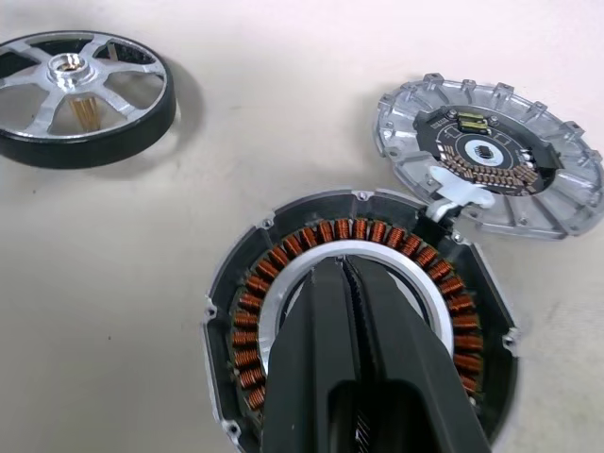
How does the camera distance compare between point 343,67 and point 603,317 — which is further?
point 343,67

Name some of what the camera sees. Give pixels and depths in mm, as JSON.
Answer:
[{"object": "housing", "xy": [330, 207], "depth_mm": 133}]

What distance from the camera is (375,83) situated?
0.178 meters

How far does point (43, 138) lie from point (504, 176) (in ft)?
0.580

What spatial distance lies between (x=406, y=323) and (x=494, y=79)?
154mm

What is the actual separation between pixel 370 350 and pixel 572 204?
0.116 meters

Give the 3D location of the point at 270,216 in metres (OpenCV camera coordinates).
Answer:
(-0.009, -0.003, 0.126)

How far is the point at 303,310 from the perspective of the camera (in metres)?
0.075

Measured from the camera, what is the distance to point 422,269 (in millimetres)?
123

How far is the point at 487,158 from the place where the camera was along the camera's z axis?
0.149 meters

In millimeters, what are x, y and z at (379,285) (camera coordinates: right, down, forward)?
(17, 12, 76)

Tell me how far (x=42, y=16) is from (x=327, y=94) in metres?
0.176

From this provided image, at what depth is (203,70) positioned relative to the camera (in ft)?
0.621

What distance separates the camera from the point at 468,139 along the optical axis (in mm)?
156

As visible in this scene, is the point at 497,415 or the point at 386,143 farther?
the point at 386,143

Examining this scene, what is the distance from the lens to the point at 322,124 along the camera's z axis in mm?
171

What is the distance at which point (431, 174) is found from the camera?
132 millimetres
